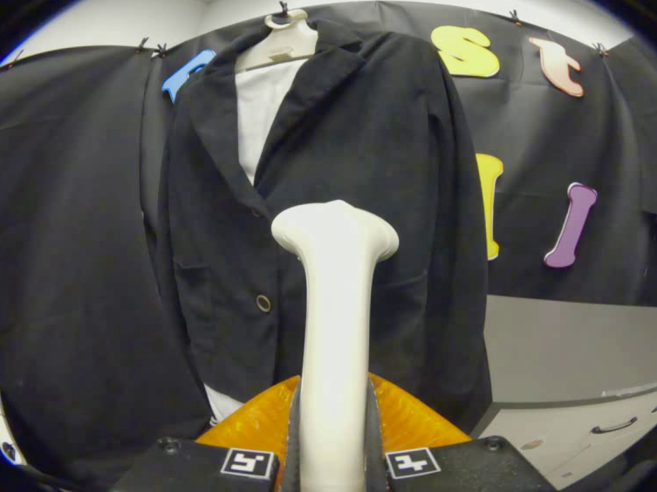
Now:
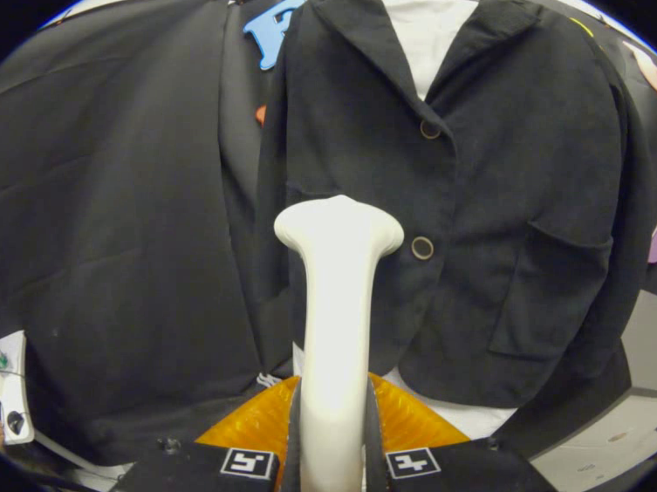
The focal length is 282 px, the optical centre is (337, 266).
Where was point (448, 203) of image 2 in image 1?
[272, 268]
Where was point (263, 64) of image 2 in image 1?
hidden
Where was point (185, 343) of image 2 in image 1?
[134, 391]
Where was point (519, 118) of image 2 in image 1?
[318, 188]
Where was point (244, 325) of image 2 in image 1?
[185, 373]
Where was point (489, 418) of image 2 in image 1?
hidden
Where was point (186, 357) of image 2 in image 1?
[138, 404]
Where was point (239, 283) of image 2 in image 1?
[174, 334]
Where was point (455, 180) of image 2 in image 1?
[273, 250]
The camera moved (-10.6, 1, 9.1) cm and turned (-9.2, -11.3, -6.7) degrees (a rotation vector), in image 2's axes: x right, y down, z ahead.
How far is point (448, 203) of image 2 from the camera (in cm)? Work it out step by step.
Match in image 1: (272, 268)
Lens distortion: too large to triangulate
Depth by eye: about 22.9 cm
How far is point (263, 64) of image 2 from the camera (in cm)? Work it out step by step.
Match in image 1: hidden, so can't triangulate
Depth by eye: about 62.1 cm
